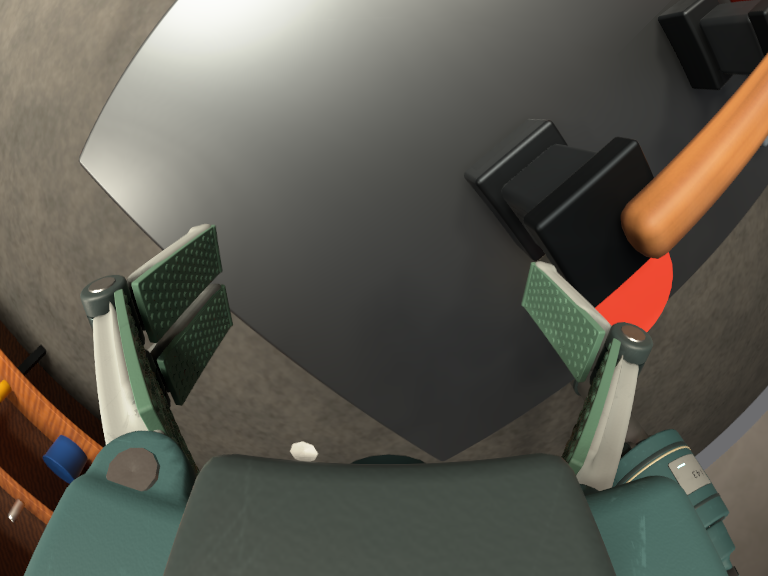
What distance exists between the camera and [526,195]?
0.22m

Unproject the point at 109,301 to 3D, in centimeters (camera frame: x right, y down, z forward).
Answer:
(-9.3, 0.5, 9.1)

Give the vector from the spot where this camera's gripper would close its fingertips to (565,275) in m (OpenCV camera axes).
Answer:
(0.115, -0.004, 0.015)

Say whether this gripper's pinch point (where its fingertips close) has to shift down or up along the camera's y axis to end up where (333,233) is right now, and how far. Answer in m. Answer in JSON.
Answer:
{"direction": "up", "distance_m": 0.050}

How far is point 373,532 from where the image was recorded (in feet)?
0.06

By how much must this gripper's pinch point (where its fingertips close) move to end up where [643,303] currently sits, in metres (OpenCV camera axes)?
(0.263, 0.019, 0.100)

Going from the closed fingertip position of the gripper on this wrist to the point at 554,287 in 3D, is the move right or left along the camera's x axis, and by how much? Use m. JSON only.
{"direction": "right", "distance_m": 0.084}

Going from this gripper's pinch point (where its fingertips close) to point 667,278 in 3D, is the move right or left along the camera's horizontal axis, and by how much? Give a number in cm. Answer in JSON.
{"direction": "right", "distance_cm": 28.9}

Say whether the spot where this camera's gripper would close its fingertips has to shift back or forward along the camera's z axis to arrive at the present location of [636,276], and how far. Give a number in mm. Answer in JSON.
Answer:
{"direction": "forward", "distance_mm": 87}

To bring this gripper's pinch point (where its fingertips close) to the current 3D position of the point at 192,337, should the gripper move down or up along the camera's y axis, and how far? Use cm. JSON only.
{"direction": "down", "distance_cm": 2.6}

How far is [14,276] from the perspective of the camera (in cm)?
127.5

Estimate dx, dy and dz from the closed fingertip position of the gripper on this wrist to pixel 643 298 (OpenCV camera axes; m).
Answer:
(0.261, 0.014, 0.098)

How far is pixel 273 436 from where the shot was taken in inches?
70.39

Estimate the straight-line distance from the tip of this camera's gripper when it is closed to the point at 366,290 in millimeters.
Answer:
188

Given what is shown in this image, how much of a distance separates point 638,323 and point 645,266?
66 mm

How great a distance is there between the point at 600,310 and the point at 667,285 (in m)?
0.09

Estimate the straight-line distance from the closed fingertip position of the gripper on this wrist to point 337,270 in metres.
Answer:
0.18

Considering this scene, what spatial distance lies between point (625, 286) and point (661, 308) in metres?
0.07

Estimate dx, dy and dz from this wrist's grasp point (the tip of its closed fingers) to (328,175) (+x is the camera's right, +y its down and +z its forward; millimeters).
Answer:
(-48, -101, 132)

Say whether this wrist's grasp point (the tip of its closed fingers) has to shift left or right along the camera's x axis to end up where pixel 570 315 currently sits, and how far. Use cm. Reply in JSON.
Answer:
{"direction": "right", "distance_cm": 8.5}
